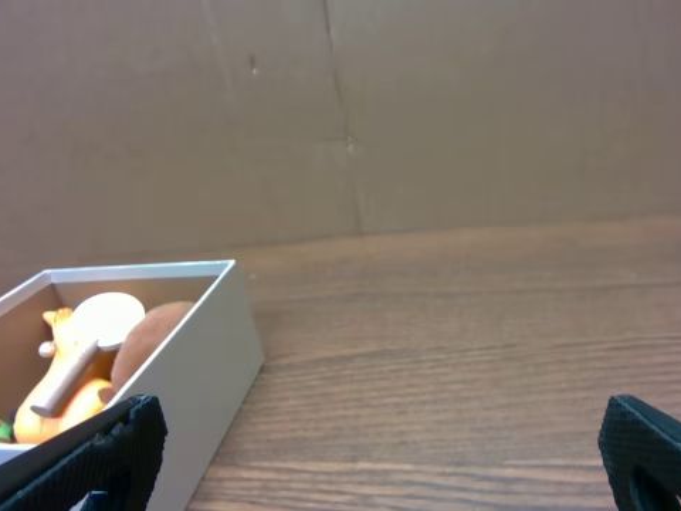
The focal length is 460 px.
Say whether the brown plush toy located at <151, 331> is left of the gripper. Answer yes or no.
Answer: Yes
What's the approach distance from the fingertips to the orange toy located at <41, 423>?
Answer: 0.157 meters
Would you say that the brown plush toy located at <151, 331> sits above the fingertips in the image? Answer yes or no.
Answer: Yes
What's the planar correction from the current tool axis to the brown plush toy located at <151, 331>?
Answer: Left by 0.157 meters / down by 0.109 meters
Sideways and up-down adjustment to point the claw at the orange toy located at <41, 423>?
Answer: Left by 0.225 meters / down by 0.159 meters
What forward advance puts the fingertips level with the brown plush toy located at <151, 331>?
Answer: 0.193 meters
